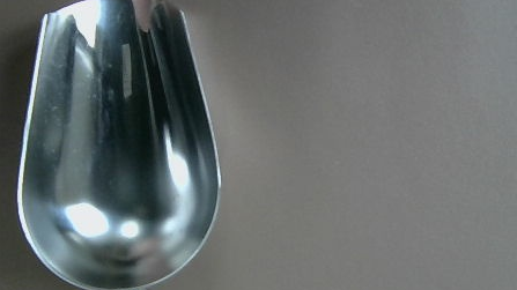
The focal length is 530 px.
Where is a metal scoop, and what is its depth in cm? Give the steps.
Position in the image: (120, 179)
Edge pixels: (17, 204), (211, 229)
Apparent size = sqrt((211 - 17)^2 + (229 - 204)^2) = 196 px
True size: about 9.1 cm
Distance = focal length * true size / apparent size = 530 * 9.1 / 196 = 24.6 cm
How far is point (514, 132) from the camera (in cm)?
27.8
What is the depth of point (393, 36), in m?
0.271
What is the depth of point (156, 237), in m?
0.258
